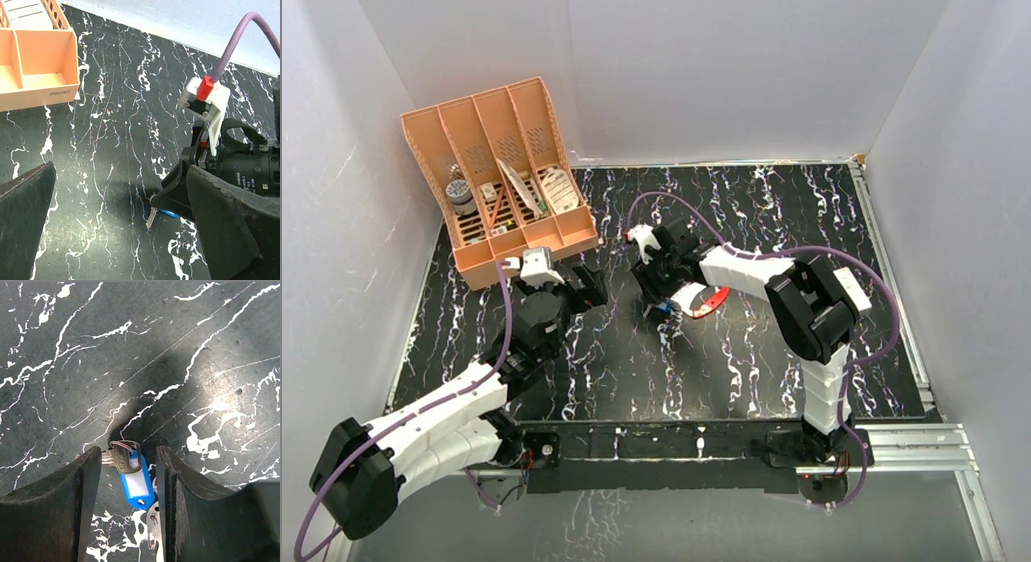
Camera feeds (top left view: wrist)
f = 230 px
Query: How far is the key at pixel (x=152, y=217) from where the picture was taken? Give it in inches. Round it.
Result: 13
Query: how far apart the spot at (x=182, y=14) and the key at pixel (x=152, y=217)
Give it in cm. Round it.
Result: 51
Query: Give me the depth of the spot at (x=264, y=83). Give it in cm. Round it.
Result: 74
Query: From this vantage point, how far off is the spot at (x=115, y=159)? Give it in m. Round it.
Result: 0.36
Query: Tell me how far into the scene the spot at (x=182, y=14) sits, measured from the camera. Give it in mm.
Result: 587
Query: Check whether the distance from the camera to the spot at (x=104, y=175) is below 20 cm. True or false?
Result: False
